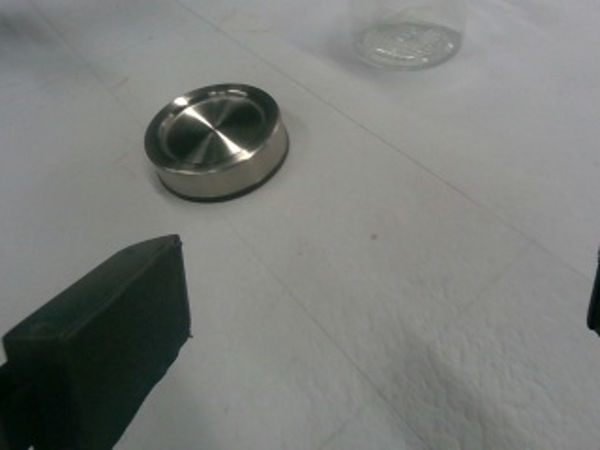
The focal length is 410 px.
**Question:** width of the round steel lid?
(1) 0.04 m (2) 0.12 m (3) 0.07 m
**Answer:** 3

